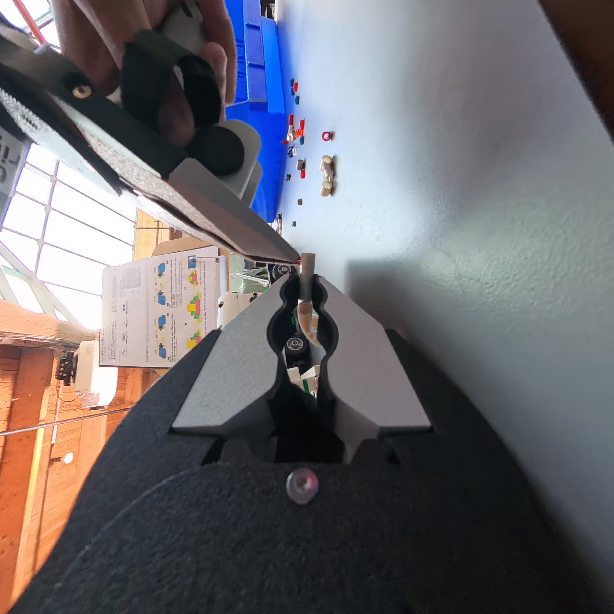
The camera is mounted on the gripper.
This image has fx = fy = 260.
**Question:** Which lies at a shorter distance from the camera: the grey table near [465, 166] or the spot at pixel [406, 257]?
**Answer:** the grey table near [465, 166]

**Question:** What is the distance between the camera and the blue plastic bin near [262, 83]? Round it. Spell it out.
**Answer:** thirty-four centimetres

**Question:** depth from camera for the spot at pixel [451, 229]
Round it. Spell it out.
**Answer:** seven centimetres

**Question:** how far away is the spot at pixel [141, 298] from the camera in this shot
Round it. Spell it out.
**Answer:** sixty-eight centimetres

**Question:** Compute the depth of the spot at pixel [210, 55] in camera coordinates. Round it. Spell it out.
**Answer:** thirteen centimetres

**Question:** Based on this photo, what's the distance between the blue plastic bin near [262, 83] and the grey table near [465, 166]? Round it. Spell it out.
**Answer:** thirty-eight centimetres

**Question:** At what distance from the camera does the spot at pixel [401, 309] appear? Round it. Spell it out.
**Answer:** ten centimetres

